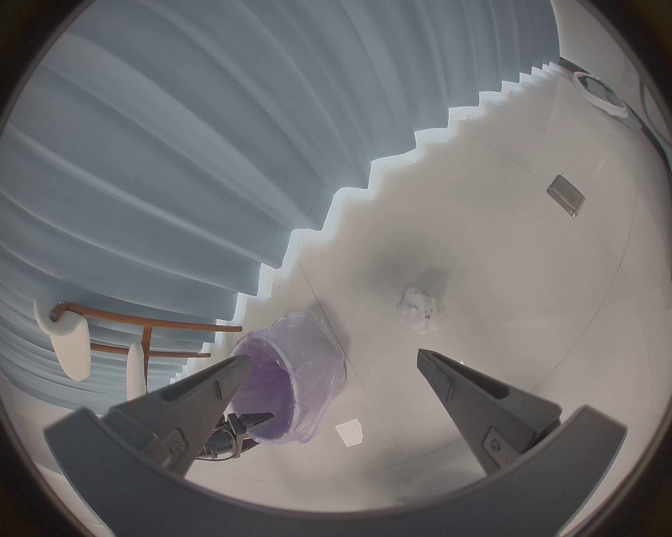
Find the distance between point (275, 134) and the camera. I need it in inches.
14.5 in.
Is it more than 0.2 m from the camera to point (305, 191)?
Yes.
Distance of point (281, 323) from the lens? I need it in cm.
36.5 cm.
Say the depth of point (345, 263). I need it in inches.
22.4 in.
